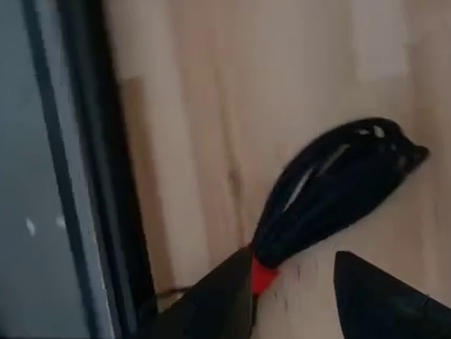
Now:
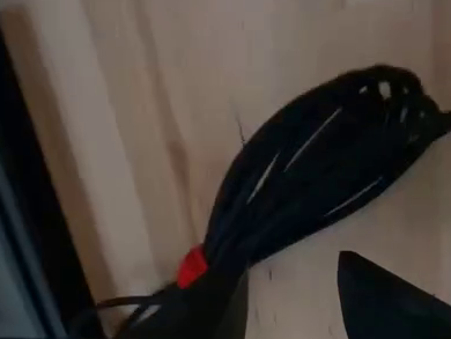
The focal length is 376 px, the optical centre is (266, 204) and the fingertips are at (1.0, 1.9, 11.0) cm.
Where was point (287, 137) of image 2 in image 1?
[313, 161]
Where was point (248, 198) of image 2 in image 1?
[283, 209]
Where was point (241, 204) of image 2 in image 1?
[277, 214]
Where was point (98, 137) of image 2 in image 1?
[177, 162]
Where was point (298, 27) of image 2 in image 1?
[323, 91]
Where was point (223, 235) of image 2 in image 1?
[265, 238]
